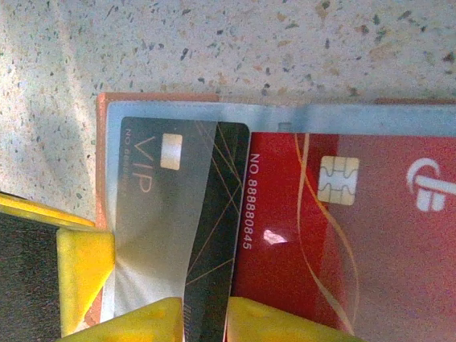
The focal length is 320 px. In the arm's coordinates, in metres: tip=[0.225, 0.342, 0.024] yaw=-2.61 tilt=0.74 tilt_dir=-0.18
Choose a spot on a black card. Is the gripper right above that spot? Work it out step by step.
Black card: pixel (211, 233)
Where the gripper would land: (209, 310)
Offset right in the picture ~ 0.001 m
Offset up in the picture ~ 0.023 m
Picture right, in the arm's axes = (cos(yaw), sin(yaw)) = (cos(-2.61), sin(-2.61)) = (-0.862, -0.507)
Picture up, in the arm's axes = (-sin(yaw), cos(yaw)) = (0.507, -0.862)
Move = offset right * picture right + offset up * picture up = 0.001 * (-0.862, -0.507) + 0.023 * (0.507, -0.862) = (0.011, -0.020) m
New position = tip + move = (0.225, 0.342) + (0.011, -0.020) = (0.236, 0.322) m
Length of the move = sqrt(0.011**2 + (-0.020)**2) = 0.023 m
Lined up (within 0.02 m)? 0.023 >= 0.02, so no
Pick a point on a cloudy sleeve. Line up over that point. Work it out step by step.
Cloudy sleeve: pixel (146, 274)
Where the gripper would land: (209, 310)
Offset right in the picture ~ -0.027 m
Offset up in the picture ~ 0.007 m
Picture right, in the arm's axes = (cos(yaw), sin(yaw)) = (cos(-2.61), sin(-2.61)) = (-0.862, -0.507)
Picture up, in the arm's axes = (-sin(yaw), cos(yaw)) = (0.507, -0.862)
Move = offset right * picture right + offset up * picture up = -0.027 * (-0.862, -0.507) + 0.007 * (0.507, -0.862) = (0.027, 0.008) m
New position = tip + move = (0.225, 0.342) + (0.027, 0.008) = (0.252, 0.350) m
Length of the move = sqrt(0.027**2 + 0.008**2) = 0.028 m
Lined up before the move (within 0.02 m)? 0.028 >= 0.02, so no
